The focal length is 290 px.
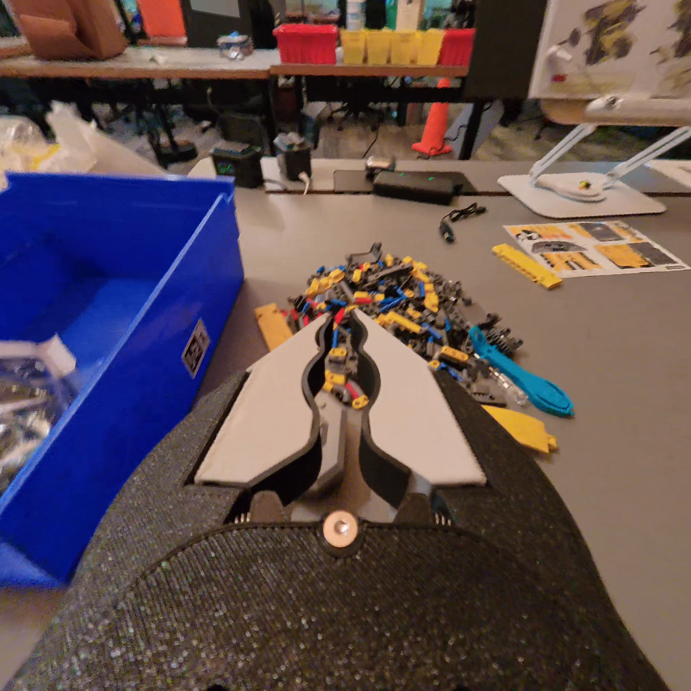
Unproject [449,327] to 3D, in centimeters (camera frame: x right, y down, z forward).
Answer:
(10.3, -1.8, 28.6)

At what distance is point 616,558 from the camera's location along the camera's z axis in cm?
17.1

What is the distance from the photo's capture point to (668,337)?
289 millimetres

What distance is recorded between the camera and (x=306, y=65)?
1.267 meters

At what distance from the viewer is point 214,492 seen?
0.062 m

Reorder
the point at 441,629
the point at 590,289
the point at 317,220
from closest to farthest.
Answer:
1. the point at 441,629
2. the point at 590,289
3. the point at 317,220

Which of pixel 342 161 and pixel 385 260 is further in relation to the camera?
pixel 342 161

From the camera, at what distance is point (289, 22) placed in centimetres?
340.0

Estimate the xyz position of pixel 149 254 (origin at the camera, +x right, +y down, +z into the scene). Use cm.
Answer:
(-21.7, -10.1, 32.1)

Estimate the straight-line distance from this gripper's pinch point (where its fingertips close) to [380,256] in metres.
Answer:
0.231

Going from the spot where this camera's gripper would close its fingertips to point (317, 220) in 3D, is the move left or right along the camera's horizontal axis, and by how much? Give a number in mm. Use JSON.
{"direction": "left", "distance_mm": 42}

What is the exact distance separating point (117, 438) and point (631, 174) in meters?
0.893

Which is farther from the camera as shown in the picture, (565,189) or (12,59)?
(12,59)

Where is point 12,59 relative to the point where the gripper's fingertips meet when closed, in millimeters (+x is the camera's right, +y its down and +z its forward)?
(-1552, -1318, 1198)

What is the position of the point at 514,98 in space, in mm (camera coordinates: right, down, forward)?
(206, -301, 353)

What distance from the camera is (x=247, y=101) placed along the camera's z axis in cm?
145.0

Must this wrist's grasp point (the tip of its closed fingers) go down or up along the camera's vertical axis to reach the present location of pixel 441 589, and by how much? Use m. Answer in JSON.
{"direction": "down", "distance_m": 0.052}

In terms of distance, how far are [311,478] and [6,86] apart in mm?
2569

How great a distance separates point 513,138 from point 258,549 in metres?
4.329

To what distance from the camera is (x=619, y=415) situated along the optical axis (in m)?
0.233

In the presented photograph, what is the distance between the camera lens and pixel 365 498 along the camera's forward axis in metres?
0.190

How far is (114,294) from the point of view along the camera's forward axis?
1.023 ft

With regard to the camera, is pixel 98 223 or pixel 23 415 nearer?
pixel 23 415

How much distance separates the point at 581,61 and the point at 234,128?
48.9 cm

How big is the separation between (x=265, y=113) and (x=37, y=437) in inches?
80.76

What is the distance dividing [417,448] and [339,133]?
13.157 ft

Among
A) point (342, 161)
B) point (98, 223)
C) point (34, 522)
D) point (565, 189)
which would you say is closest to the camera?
point (34, 522)
